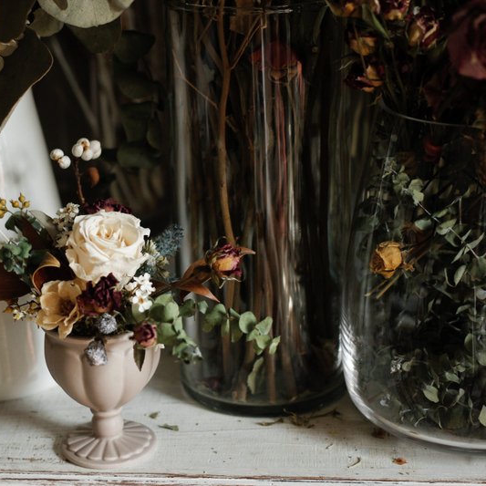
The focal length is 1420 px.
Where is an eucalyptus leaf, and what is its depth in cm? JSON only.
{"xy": [9, 81], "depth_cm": 95.1}
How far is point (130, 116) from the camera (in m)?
1.114
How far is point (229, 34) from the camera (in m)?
0.971
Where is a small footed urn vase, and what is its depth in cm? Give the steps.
Position in the image: (103, 398)
Edge pixels: (88, 338), (118, 464)
Apparent size = √((118 - 88)² + (464 - 338)²) = 130 px
True size ≈ 9.0 cm
Depth = focal length · true size / apparent size = 1420 · 9.0 / 130 = 98.3 cm
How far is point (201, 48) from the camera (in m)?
0.986
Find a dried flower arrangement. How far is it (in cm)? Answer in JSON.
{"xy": [93, 273], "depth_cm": 93.6}
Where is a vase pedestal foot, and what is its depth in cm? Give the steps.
Position in the image: (109, 447)
Edge pixels: (62, 451), (156, 441)
Apparent size = √((156 - 62)² + (451 - 441)²) = 95 px
True size ≈ 6.7 cm
Depth = focal length · true size / apparent size = 1420 · 6.7 / 95 = 100.1 cm
